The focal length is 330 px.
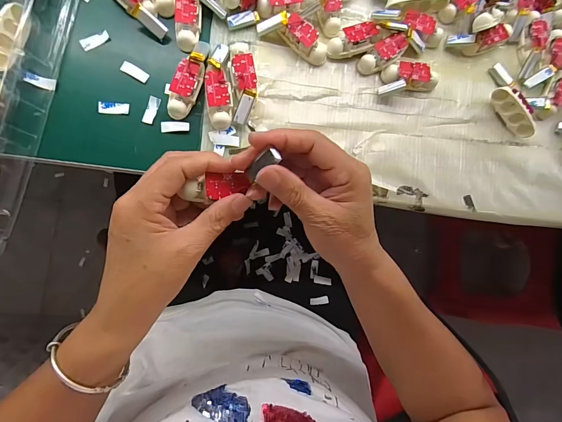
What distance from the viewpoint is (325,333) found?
43.0 cm

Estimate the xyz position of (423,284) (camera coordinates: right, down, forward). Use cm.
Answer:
(50.2, 25.7, 115.4)

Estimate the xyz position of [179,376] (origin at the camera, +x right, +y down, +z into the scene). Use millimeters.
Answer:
(-103, 169, 335)

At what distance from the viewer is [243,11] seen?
1.110 feet

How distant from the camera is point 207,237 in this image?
235mm

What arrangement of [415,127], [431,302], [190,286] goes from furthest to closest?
[431,302]
[190,286]
[415,127]

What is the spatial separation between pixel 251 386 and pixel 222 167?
0.628ft

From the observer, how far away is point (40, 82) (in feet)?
1.002

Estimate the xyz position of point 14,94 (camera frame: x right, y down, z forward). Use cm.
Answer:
(-23.9, -10.4, 29.5)

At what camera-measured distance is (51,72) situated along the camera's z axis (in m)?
0.309

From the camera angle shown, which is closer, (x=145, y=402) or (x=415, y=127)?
(x=145, y=402)

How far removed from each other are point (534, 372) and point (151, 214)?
5.427 ft

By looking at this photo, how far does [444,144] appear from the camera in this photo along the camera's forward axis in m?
0.371

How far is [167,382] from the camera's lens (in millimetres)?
332

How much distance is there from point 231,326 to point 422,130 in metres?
0.312

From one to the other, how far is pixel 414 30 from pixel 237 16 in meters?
0.191

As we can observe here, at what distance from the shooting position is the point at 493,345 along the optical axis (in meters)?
1.416

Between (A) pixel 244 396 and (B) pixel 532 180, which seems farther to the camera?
(B) pixel 532 180

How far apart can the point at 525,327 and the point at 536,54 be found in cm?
120.2

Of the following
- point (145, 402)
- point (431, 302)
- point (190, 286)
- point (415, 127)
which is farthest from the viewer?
point (431, 302)

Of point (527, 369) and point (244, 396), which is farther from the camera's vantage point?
point (527, 369)

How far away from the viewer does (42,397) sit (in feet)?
0.785

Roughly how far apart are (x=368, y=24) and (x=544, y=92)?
0.233 meters
